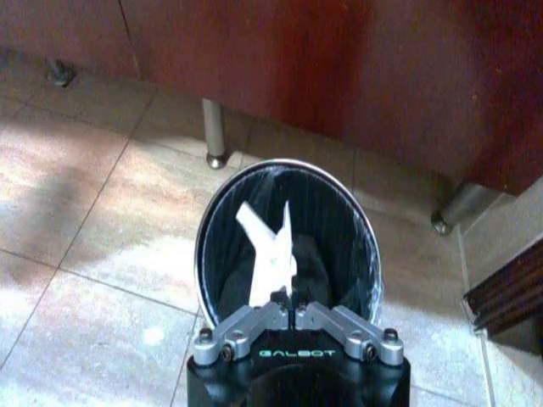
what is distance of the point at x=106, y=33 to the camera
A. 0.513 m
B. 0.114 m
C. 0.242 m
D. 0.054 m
A. 0.513 m
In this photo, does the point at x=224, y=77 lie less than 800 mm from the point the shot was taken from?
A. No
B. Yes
B. Yes
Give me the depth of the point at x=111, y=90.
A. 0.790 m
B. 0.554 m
A. 0.790 m
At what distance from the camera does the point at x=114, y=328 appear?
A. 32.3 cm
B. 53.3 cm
B. 53.3 cm
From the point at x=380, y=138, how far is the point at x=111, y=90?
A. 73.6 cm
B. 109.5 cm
A. 73.6 cm
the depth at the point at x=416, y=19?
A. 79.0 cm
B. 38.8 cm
B. 38.8 cm
